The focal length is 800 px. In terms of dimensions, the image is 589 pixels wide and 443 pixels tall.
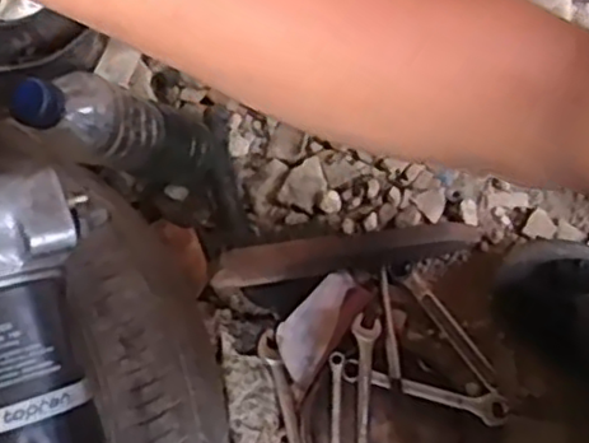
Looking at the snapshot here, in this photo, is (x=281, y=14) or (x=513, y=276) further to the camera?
(x=513, y=276)

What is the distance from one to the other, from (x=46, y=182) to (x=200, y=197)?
347 millimetres

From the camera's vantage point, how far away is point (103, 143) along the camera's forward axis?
23.01 inches

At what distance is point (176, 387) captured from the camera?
543 mm

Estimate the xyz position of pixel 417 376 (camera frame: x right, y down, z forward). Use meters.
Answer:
(0.104, 0.130, 0.672)

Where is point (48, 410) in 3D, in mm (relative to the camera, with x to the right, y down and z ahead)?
(-121, 93, 399)

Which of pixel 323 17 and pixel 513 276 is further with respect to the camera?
pixel 513 276

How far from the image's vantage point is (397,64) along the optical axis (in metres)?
0.310

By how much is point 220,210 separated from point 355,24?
433 millimetres

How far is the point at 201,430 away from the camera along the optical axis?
55.3cm

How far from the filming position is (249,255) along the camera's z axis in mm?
665

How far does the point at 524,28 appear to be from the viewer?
0.312 metres

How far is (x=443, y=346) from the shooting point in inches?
26.93

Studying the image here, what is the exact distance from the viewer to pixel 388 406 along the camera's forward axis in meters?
0.663

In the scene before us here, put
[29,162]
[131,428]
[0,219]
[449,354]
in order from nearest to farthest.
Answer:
1. [0,219]
2. [131,428]
3. [29,162]
4. [449,354]

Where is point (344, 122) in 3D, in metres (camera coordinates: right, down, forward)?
(0.020, -0.040, 0.328)

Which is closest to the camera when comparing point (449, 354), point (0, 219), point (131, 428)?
point (0, 219)

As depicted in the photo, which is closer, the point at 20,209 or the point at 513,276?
the point at 20,209

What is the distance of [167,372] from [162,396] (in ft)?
0.062

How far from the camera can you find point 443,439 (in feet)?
2.139

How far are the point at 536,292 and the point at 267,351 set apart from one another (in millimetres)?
233

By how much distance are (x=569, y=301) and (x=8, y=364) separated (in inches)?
17.57

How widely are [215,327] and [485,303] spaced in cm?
23.4
